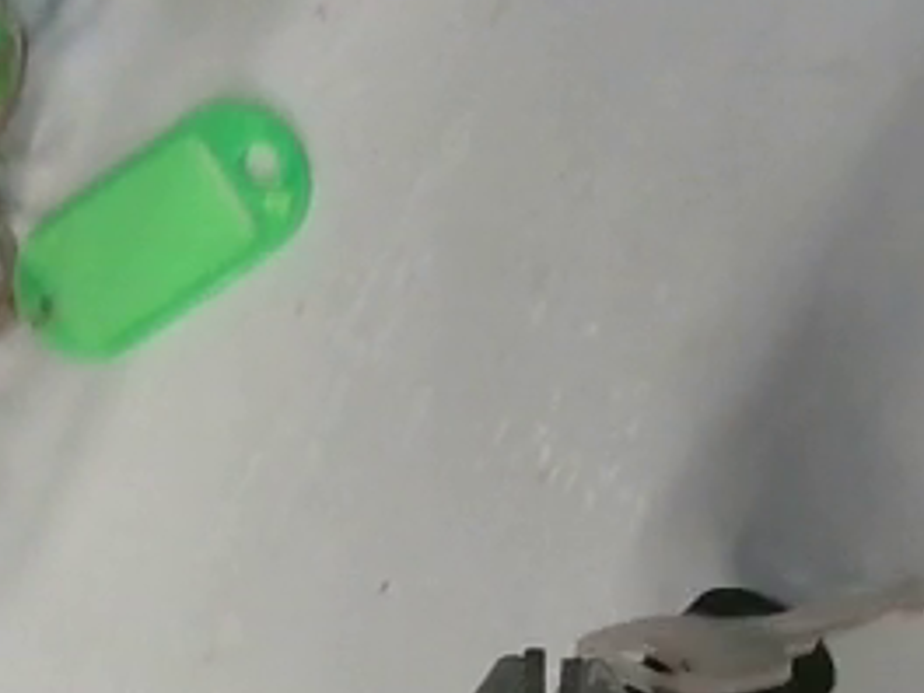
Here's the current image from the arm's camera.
If a line-scan sensor read this frame column by column starting from the right edge, which would it capture first, the green key tag seen at (166, 218) or the black-tagged key seen at (775, 628)? -> The black-tagged key
Seen from the reverse side of a transparent slide of this photo, which side of the black-tagged key seen at (775, 628) is the green key tag seen at (166, 218) on: right or left? -> Right
